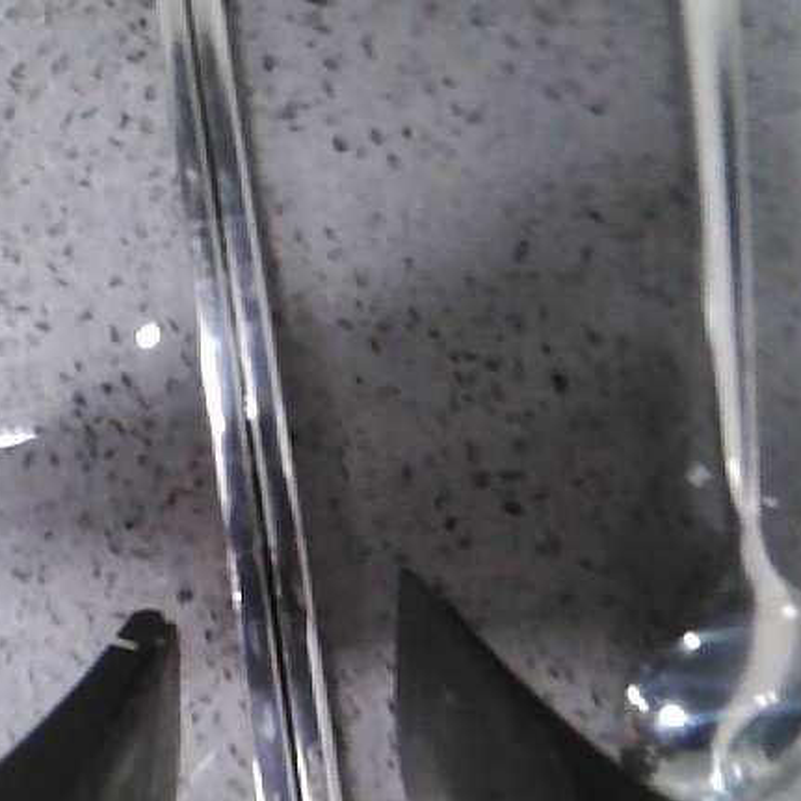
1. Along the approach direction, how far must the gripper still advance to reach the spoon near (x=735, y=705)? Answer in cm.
2.8 cm
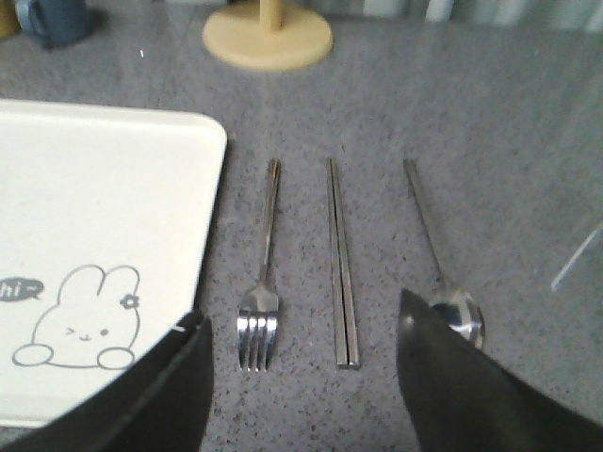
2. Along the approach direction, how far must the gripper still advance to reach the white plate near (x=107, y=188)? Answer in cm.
24.3 cm
